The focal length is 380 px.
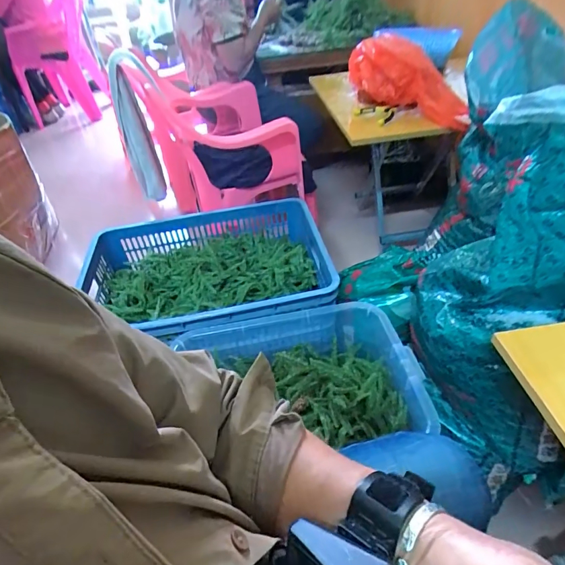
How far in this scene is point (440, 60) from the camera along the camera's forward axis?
41.69 inches

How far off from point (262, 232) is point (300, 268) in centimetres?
19.1

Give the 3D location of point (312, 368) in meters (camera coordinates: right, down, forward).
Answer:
(0.058, 0.167, 0.739)

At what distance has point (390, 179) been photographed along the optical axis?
1405 mm

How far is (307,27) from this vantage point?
1.30 meters

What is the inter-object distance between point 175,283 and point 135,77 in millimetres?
634

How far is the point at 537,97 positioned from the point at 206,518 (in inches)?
20.14

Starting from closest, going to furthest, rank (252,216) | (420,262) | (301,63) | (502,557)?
1. (502,557)
2. (420,262)
3. (252,216)
4. (301,63)

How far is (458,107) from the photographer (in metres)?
1.02

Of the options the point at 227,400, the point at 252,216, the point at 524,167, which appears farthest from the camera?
the point at 252,216

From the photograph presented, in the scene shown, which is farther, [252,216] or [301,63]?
[301,63]

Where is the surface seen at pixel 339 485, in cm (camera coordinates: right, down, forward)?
(3.9, 13.9, 26.2)

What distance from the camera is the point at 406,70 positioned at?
876 millimetres

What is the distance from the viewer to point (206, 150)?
1197mm

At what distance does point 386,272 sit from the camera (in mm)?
876

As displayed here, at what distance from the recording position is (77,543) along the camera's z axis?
0.14 meters

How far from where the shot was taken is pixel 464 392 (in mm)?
644

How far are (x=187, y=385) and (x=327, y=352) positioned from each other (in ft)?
2.24

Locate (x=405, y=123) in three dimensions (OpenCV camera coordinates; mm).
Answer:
(314, -405, 975)

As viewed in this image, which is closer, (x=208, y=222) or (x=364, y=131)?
(x=364, y=131)

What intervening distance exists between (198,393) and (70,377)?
0.397 ft

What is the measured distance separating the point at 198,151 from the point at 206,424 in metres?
1.10

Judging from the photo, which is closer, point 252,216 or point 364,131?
point 364,131
